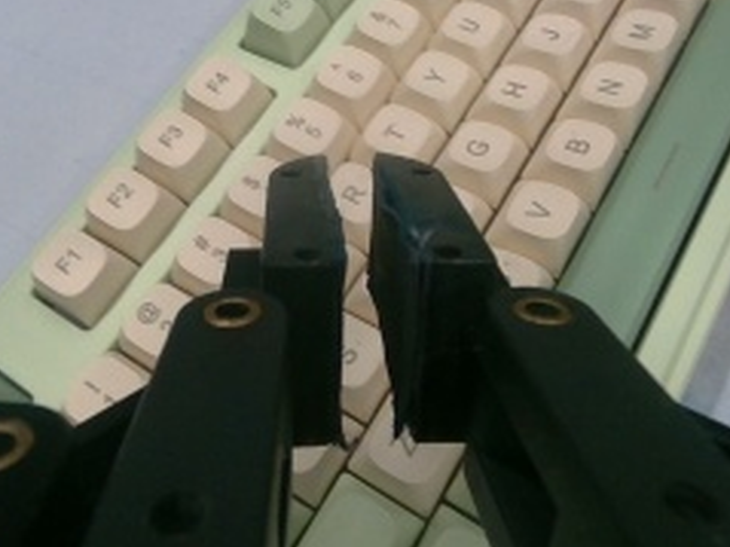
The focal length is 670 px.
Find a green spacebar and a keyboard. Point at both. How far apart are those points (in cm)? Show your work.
Green spacebar: pixel (627, 252), depth ≈ 13.4 cm
Keyboard: pixel (560, 41), depth ≈ 16.1 cm
Gap in the image plane ≈ 5.2 cm
Depth gap = 16.1 - 13.4 = 2.7 cm
Straight-line distance = √(gap in the image plane² + depth gap²) = √(5.2² + 2.7²) = 5.9 cm
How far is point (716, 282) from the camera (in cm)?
13.5
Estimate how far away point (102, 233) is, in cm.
15.4
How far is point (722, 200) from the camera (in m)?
0.142
